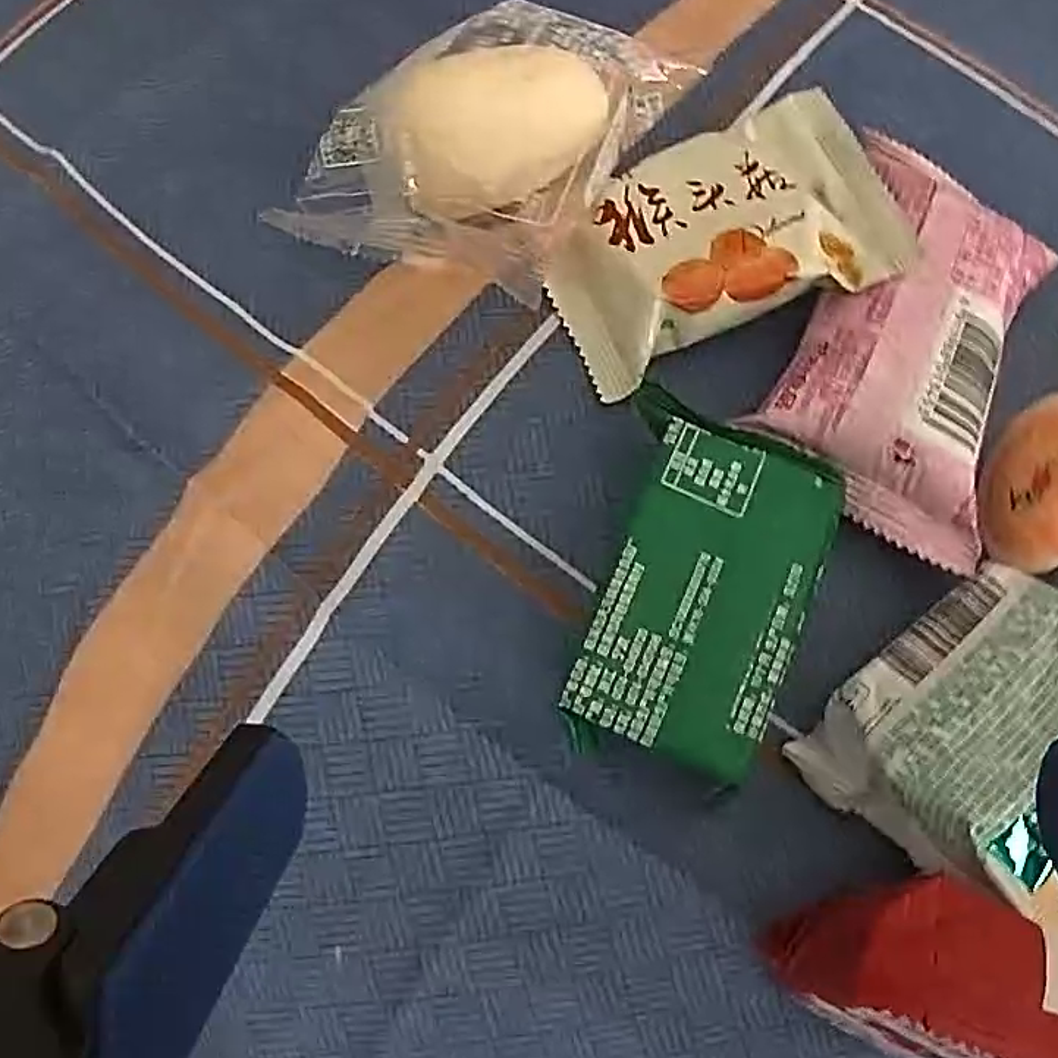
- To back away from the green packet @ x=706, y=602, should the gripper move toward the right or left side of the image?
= left
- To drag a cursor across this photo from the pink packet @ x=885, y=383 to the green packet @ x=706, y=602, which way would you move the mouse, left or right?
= left
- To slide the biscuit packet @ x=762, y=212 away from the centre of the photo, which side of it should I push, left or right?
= left
